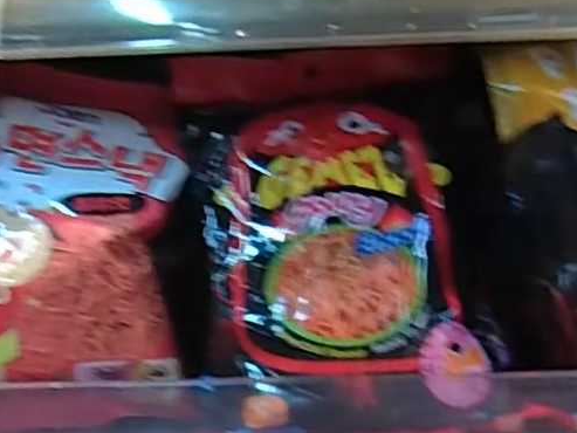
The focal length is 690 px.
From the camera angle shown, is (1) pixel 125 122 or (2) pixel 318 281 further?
(1) pixel 125 122

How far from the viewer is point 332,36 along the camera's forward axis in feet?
1.030

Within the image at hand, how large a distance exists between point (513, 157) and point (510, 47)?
52mm

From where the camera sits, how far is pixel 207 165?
0.355m

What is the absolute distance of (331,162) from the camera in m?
0.348

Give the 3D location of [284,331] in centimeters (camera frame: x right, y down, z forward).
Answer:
(-0.2, 5.3, 31.9)

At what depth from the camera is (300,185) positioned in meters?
0.344

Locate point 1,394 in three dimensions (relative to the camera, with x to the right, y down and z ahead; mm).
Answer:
(-140, 88, 328)

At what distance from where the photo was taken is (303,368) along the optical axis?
315 millimetres

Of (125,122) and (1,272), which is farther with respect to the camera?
(125,122)

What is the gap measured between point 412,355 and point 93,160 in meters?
0.185

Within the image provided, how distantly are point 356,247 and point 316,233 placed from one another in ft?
0.066

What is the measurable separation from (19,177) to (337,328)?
172 millimetres

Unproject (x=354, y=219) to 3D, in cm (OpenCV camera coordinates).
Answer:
(3.2, 0.1, 33.8)

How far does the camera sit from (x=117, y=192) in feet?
1.107

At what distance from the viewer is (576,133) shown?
0.327m

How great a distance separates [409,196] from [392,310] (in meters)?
0.058

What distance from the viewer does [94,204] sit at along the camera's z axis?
0.331 metres

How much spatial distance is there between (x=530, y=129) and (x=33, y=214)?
23.7cm

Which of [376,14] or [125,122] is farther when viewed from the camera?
[125,122]

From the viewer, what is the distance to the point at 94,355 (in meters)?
0.328
